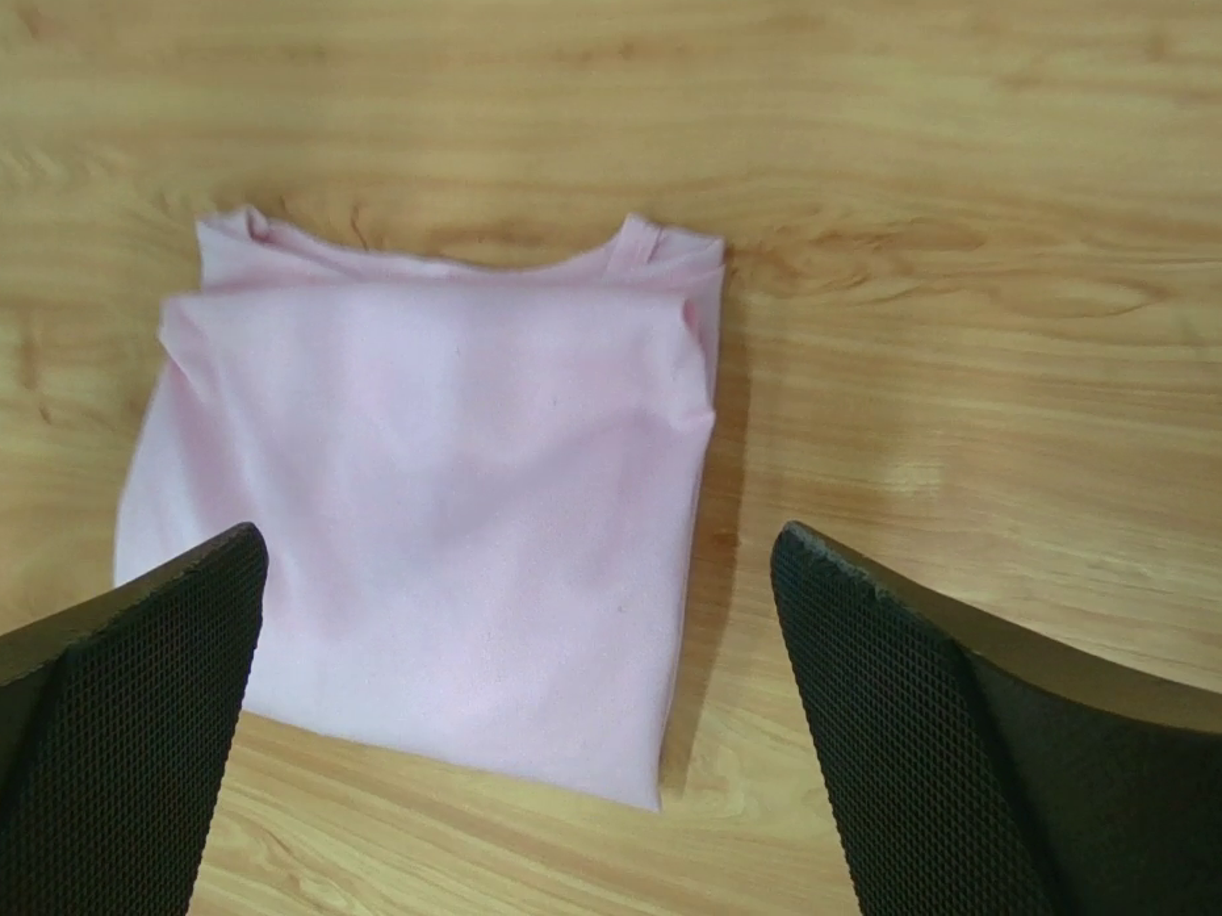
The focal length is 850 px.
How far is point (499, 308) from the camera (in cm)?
31.8
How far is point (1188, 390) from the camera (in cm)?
26.3
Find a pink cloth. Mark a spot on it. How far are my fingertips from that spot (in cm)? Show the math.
Where the fingertips would meet: pixel (523, 538), depth: about 14.9 cm
Pink cloth: pixel (440, 414), depth: about 32.7 cm
Forward = object depth - fingertip depth = 32.7 - 14.9 = 17.8 cm
Right of the fingertips: about -3.2 cm
Down from the fingertips: about -2.7 cm
Total distance = sqrt(forward^2 + right^2 + down^2) = sqrt(17.8^2 + (-3.2)^2 + (-2.7)^2) = 18.3 cm
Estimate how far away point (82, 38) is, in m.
0.436
